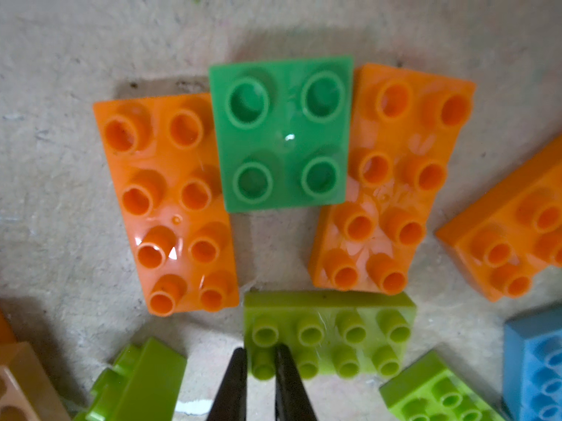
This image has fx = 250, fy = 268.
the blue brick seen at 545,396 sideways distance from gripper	right: 13 centimetres
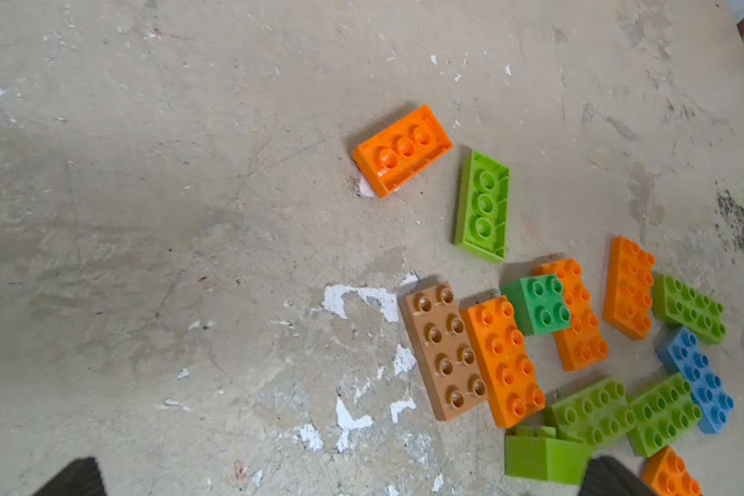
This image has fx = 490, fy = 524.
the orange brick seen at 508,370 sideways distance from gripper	right: 9 centimetres
